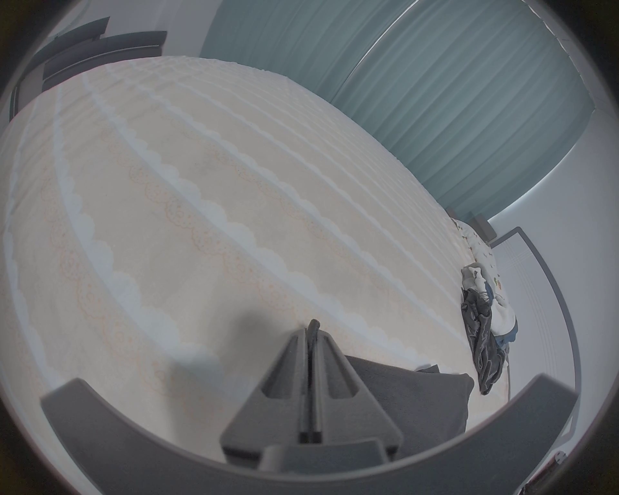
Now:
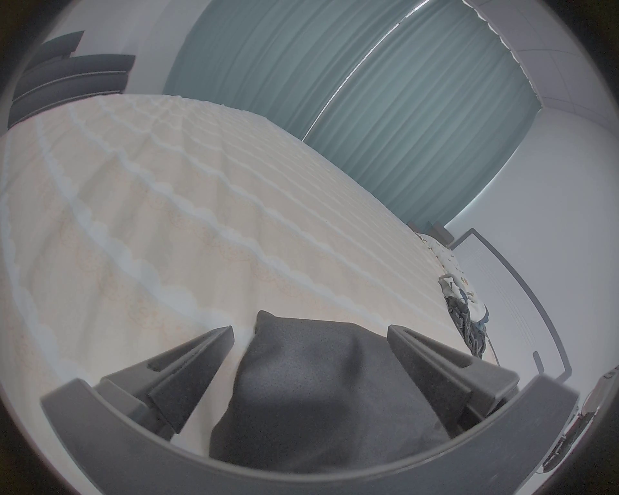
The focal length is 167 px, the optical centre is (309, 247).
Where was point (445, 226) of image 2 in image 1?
[489, 220]
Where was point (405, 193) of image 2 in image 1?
[445, 171]
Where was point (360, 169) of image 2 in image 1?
[394, 138]
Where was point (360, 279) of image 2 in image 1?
[238, 169]
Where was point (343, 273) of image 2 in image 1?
[209, 154]
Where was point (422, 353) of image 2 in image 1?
on the gripper
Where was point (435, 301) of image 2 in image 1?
[440, 282]
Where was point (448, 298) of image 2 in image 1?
[467, 291]
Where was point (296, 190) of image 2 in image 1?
[238, 104]
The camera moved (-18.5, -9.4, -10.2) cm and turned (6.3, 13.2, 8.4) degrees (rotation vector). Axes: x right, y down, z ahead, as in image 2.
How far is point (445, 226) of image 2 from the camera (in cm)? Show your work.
Same point in image 1: (489, 220)
Lens distortion: too large to triangulate
Depth: about 151.5 cm
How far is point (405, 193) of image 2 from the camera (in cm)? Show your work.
Same point in image 1: (445, 171)
Lens distortion: too large to triangulate
Depth: about 142.6 cm
